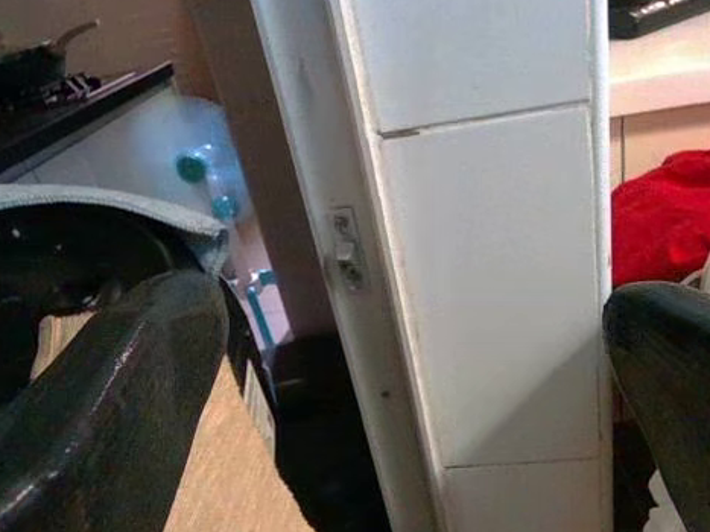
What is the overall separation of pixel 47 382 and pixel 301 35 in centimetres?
29.0

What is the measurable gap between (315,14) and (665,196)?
0.931 ft

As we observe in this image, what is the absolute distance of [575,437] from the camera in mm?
458

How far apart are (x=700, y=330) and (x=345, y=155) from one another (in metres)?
0.30

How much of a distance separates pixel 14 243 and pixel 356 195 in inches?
7.18

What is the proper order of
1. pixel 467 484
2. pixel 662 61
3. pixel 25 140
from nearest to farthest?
pixel 467 484, pixel 662 61, pixel 25 140

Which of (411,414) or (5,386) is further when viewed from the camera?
(411,414)

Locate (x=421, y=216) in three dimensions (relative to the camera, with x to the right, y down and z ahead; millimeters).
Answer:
(42, -30, 381)

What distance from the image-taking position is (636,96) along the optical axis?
554mm

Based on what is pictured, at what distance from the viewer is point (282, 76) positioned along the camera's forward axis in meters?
0.34

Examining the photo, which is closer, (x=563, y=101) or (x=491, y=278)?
(x=563, y=101)

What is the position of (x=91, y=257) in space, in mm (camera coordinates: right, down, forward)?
(-122, -4, 288)

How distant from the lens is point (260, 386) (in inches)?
13.48

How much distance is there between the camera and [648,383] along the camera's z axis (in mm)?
88

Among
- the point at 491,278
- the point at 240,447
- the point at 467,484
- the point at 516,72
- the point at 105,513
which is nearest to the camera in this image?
the point at 105,513

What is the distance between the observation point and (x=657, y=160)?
1.949 feet

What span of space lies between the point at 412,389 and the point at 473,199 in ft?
0.48

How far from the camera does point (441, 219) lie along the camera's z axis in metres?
0.38

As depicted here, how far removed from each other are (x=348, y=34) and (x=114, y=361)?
0.29 metres

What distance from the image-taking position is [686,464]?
0.08 meters

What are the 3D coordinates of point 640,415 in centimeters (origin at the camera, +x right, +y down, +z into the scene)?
(4.3, 2.2, 9.3)

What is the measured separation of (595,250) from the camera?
0.38 metres

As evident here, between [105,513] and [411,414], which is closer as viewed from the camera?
[105,513]
